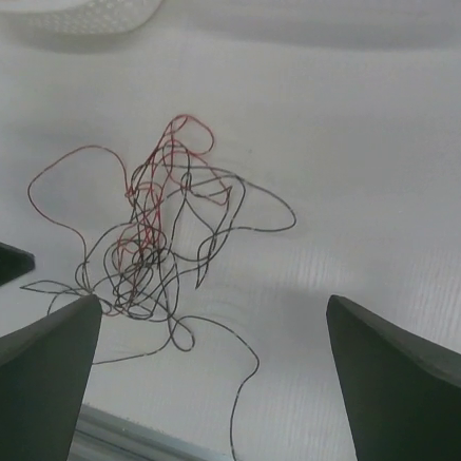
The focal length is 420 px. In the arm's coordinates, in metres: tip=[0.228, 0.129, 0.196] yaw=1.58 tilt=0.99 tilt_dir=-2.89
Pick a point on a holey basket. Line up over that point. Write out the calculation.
Holey basket: at (47, 18)
Spot straight below the gripper: (303, 289)
Gap right in the image ≈ -0.229 m
Gap up in the image ≈ 0.256 m
Image right, in the arm's axes = (cos(yaw), sin(yaw)) = (cos(1.58), sin(1.58)) = (-0.009, 1.000)
Image up, in the arm's axes = (-sin(yaw), cos(yaw)) = (-1.000, -0.009)
Move = gap right · image right + gap up · image up = -0.229 · (-0.009, 1.000) + 0.256 · (-1.000, -0.009) = (-0.254, -0.231) m
Target = tip + move = (0.228, 0.129) + (-0.254, -0.231) = (-0.026, -0.102) m
Distance to move = √((-0.254)² + (-0.231)²) = 0.343 m
Lined up to begin with (within 0.02 m)? 0.343 ≥ 0.02, so no
